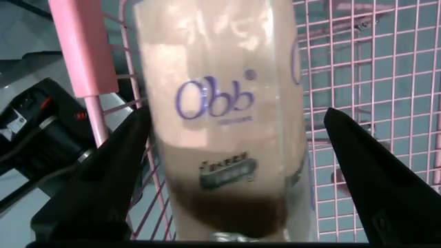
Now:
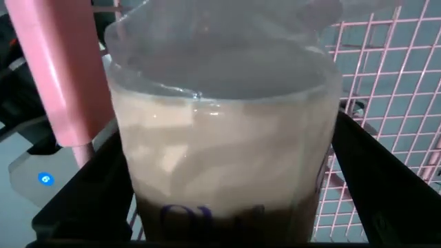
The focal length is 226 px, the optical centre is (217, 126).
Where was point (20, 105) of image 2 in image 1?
[45, 161]
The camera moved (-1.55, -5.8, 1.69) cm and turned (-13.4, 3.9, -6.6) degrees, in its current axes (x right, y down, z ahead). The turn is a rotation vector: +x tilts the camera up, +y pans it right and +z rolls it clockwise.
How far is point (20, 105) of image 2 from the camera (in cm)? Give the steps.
Match in image 1: (45, 161)
Lens distortion: small
With the camera's turn undone = (45, 161) rotated by (13.4, -3.9, 6.6) degrees = (19, 86)
Parallax in y = 86 - 105 = -19 px
Pixels from centre = 86 - 126 = -40 px
Depth = (focal length * move down - pixels from centre * move ahead) / parallax = (226 * (-5.8) - (-40) * 1.69) / (-19) = (-1310.8 - (-67.6)) / (-19) = -1243.2 / (-19) = 65.4 cm
